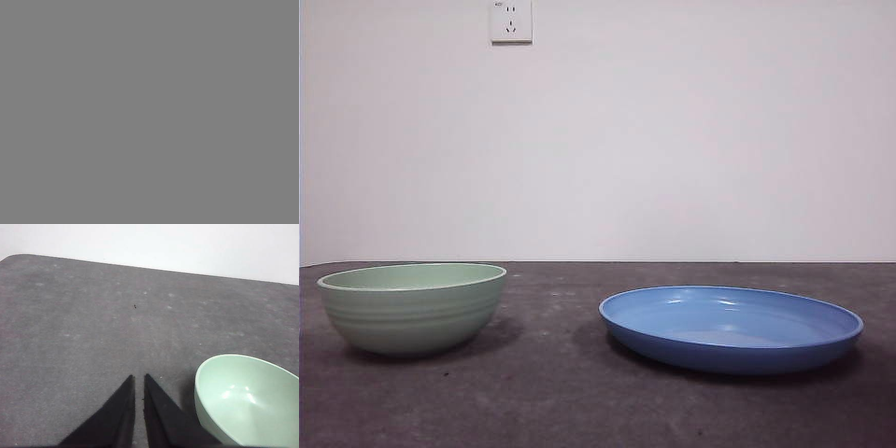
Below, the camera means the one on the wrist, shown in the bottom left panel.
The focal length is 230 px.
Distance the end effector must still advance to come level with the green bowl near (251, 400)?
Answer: Roughly 13.5 cm.
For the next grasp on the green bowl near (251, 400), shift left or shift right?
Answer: For the green bowl near (251, 400), it's right.
